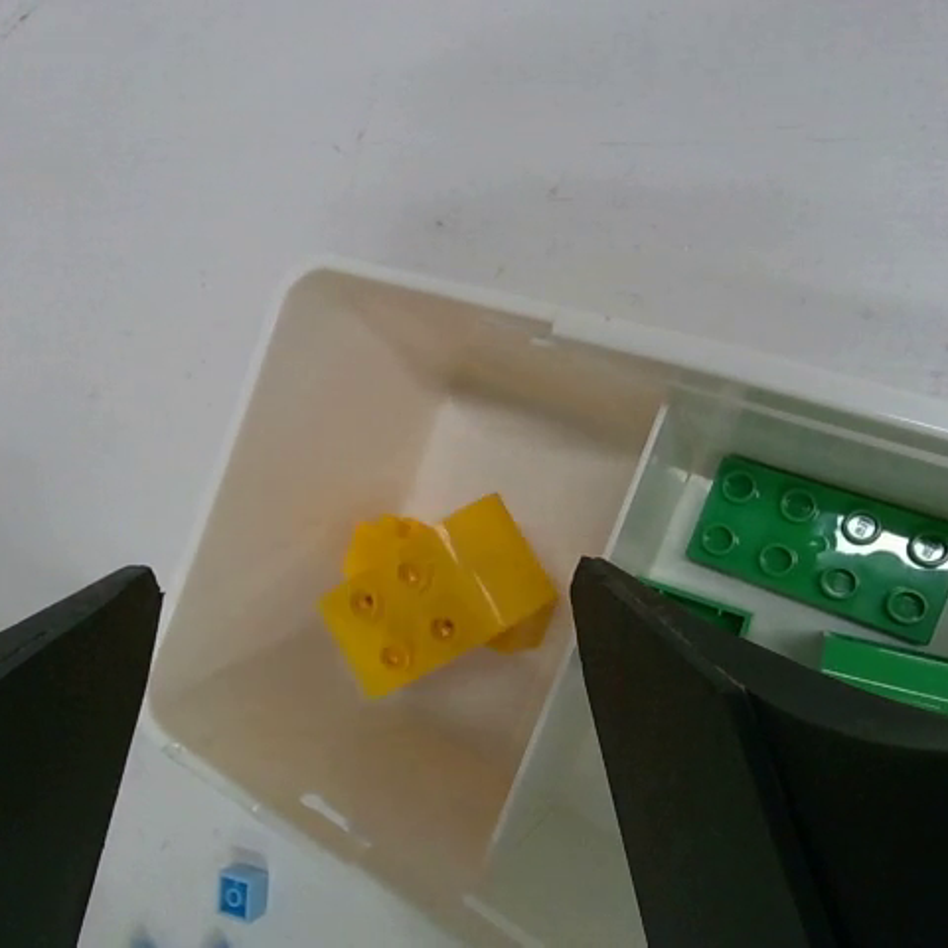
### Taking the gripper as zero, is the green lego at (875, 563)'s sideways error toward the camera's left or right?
Right

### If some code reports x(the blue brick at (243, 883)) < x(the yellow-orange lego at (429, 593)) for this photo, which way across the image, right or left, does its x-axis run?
Right

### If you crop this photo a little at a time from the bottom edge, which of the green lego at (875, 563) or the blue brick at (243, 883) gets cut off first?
The blue brick

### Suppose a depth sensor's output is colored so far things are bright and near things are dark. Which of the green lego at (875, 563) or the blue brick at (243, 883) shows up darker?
The green lego

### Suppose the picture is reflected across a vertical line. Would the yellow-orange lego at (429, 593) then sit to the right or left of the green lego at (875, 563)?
Right

